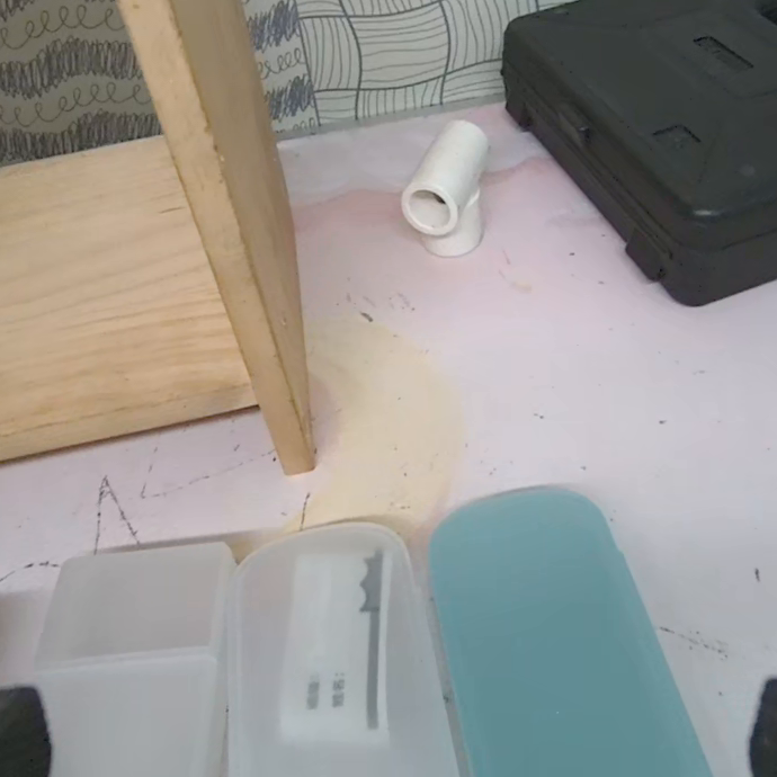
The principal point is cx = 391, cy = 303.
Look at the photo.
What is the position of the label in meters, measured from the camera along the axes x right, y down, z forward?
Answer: (-0.021, 0.108, 0.300)
